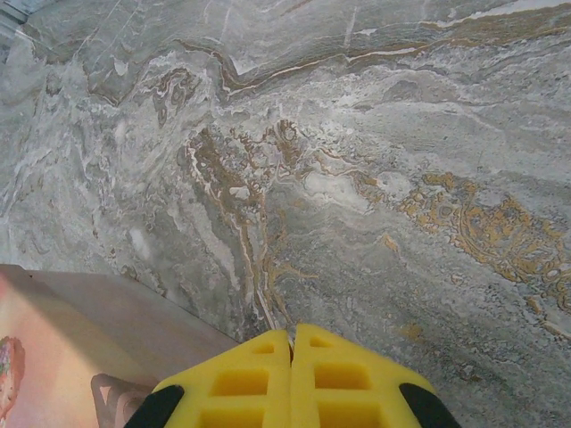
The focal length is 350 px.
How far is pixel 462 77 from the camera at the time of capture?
15.5 cm

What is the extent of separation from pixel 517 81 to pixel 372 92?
0.206 ft

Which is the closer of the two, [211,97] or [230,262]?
[230,262]

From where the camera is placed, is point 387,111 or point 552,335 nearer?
point 552,335

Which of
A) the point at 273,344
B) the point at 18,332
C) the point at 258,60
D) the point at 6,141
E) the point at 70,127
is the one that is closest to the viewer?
the point at 273,344

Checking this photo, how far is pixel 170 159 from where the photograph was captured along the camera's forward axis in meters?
0.257

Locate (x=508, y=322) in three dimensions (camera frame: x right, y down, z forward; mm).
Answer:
(82, 40, 128)

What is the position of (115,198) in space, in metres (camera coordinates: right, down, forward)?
(-0.141, -0.013, 0.286)

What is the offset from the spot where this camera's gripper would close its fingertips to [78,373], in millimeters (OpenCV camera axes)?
(-72, 19, 24)

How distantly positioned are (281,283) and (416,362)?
7.4 cm

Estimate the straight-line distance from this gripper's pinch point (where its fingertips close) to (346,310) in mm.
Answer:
75

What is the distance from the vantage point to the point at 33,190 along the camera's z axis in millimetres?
377

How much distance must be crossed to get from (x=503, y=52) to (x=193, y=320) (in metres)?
0.204

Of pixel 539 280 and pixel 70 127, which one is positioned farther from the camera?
pixel 70 127

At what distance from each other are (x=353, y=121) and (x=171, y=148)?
14.3cm

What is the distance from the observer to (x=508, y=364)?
0.126m

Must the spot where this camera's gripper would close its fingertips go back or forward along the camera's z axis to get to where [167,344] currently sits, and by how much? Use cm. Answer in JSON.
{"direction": "forward", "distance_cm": 5.6}

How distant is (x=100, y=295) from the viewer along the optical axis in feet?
0.600

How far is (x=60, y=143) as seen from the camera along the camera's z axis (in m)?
0.364

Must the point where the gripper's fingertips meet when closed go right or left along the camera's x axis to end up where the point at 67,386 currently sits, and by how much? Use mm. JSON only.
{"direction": "left", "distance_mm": 77}

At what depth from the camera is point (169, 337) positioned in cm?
15.9

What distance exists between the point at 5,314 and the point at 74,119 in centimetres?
26.7

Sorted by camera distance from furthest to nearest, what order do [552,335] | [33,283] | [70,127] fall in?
1. [70,127]
2. [33,283]
3. [552,335]

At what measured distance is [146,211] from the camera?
0.260 metres

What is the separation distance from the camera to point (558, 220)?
12.6cm

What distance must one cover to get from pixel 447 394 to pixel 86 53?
1.446 ft

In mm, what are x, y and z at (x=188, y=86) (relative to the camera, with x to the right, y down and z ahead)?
(-74, -97, 263)
